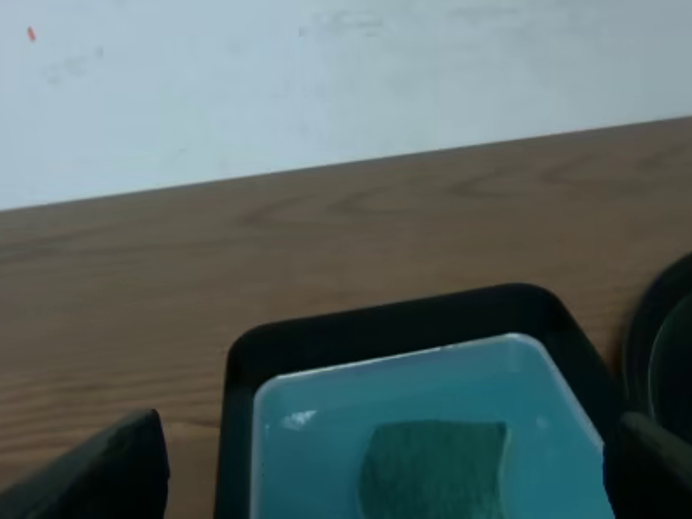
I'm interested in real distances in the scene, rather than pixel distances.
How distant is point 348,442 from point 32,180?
1.444ft

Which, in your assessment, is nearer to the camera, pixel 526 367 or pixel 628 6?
pixel 526 367

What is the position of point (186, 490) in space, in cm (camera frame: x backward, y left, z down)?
(-28.5, 7.7, 11.2)

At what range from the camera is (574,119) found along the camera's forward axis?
0.601m

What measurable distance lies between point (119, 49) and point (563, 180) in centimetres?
41.7

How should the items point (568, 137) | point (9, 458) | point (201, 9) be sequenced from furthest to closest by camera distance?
point (568, 137)
point (201, 9)
point (9, 458)

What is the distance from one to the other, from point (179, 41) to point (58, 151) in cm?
15.9

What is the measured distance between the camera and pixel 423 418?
29.9 centimetres

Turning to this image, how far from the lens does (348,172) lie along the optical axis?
57.8 cm

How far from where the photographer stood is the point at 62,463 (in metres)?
0.075

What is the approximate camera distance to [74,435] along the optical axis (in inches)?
12.78

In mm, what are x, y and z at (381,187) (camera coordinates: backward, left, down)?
(-540, -35, -69)

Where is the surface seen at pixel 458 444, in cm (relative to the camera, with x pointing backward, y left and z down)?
(-25.0, -5.0, 8.2)

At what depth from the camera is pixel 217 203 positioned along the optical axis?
0.550 meters

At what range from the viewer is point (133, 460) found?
8.7cm

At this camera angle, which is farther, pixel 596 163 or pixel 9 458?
pixel 596 163

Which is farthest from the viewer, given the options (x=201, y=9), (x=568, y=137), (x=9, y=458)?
(x=568, y=137)

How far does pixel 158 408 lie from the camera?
0.334 m

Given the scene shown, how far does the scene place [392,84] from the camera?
21.73 inches

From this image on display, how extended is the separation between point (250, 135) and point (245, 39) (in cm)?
9.1

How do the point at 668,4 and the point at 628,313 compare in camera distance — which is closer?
the point at 628,313

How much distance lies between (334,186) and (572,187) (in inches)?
8.76

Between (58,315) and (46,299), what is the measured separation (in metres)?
0.029
